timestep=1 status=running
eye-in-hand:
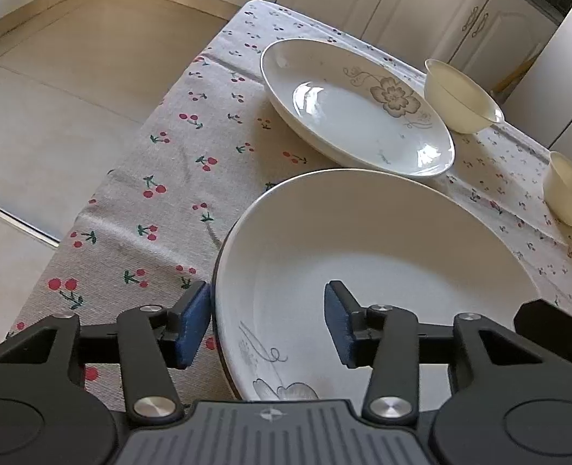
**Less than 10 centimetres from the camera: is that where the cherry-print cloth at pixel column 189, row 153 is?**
No.

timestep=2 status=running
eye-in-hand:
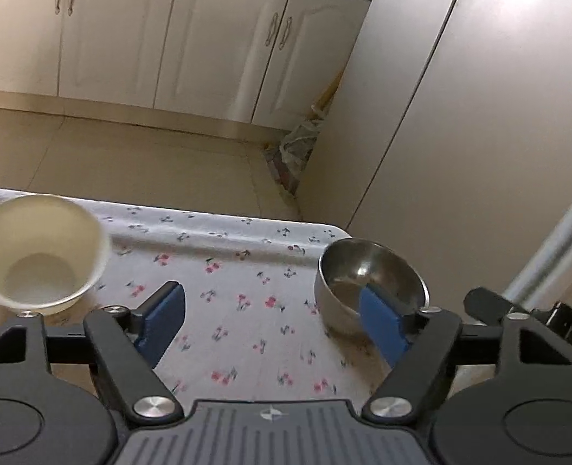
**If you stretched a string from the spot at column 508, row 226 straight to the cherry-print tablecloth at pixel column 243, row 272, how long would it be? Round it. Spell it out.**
Thirty-six centimetres.

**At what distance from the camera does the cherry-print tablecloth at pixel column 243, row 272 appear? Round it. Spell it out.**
Thirty-two centimetres.

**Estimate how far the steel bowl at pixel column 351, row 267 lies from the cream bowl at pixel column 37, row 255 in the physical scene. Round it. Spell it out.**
Twenty-five centimetres.

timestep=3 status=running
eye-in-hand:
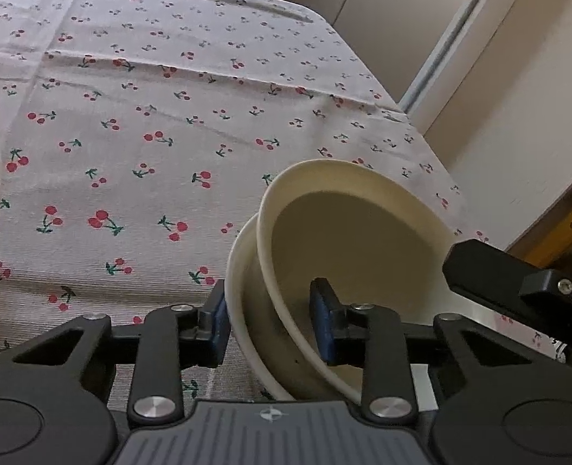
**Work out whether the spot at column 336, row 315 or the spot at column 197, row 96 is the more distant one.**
The spot at column 197, row 96.

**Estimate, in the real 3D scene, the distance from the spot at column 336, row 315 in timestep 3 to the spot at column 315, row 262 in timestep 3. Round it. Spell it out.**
Five centimetres.

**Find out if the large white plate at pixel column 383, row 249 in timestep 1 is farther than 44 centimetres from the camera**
No.

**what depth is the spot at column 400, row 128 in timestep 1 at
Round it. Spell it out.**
Thirty-seven centimetres.

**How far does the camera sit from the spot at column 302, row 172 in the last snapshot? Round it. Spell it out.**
Fourteen centimetres.

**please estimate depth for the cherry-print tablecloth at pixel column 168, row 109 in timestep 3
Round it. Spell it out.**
Twenty-three centimetres.

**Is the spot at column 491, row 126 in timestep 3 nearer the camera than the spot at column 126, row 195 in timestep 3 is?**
No.

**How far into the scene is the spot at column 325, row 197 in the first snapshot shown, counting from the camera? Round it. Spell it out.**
Nineteen centimetres.

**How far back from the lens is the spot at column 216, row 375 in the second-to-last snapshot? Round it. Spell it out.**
Twenty-five centimetres.

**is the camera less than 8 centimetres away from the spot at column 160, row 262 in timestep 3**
No.

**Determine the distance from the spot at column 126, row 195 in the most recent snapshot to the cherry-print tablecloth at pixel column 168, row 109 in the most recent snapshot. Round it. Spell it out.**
Eight centimetres.

